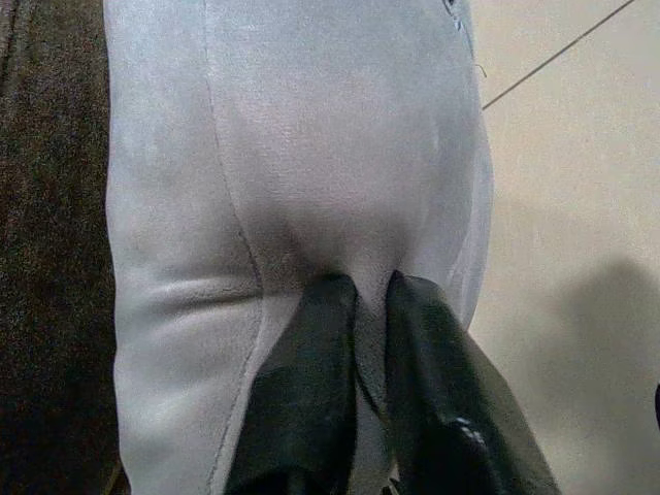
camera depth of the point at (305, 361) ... 2.6 inches
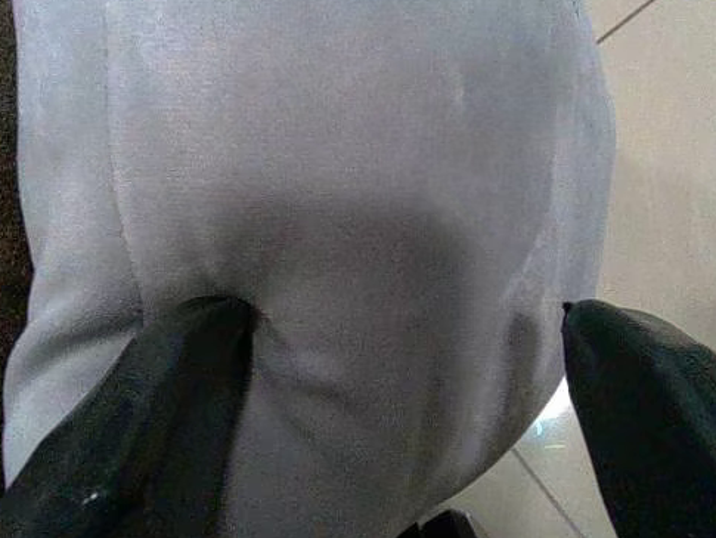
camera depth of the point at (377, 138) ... 3.5 inches
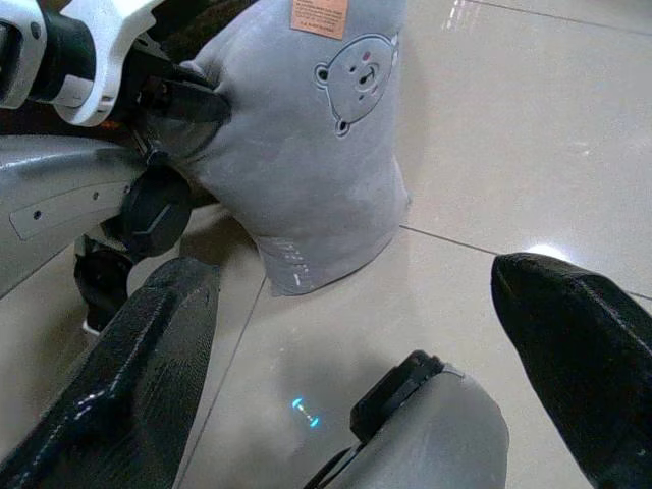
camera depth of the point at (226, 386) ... 21.1 inches
